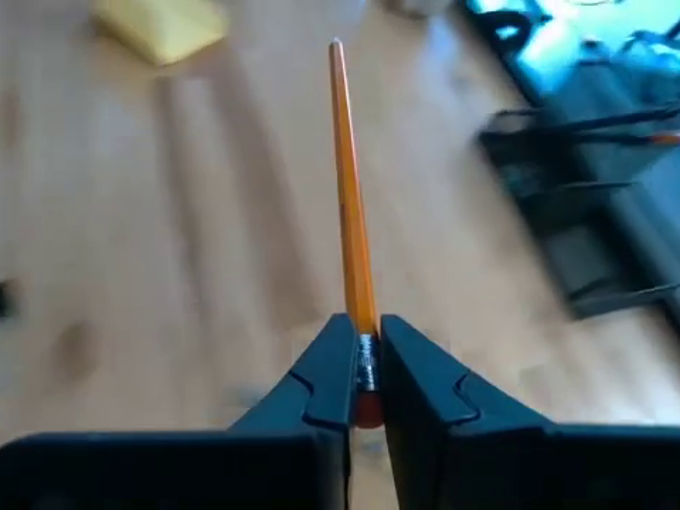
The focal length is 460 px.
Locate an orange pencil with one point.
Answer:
(346,213)

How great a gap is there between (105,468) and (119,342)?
0.249 meters

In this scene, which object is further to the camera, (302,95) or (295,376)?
(302,95)

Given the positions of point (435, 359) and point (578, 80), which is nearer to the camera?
point (435, 359)

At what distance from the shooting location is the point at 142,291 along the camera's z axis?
27.5cm

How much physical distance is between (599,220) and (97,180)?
0.451 m

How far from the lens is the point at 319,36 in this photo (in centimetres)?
47.6

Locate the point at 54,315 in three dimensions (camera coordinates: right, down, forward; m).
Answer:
(-0.160, 0.034, 0.251)

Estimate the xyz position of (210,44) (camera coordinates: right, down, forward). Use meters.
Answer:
(-0.118, -0.191, 0.411)

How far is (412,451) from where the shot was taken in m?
0.071

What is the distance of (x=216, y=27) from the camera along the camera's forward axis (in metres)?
0.401

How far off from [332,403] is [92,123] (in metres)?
0.336

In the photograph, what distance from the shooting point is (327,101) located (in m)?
0.427

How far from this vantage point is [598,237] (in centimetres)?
45.6

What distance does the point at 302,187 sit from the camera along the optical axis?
1.187 ft

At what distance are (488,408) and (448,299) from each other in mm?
297

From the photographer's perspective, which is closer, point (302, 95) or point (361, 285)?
point (361, 285)

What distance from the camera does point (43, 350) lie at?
0.786 ft
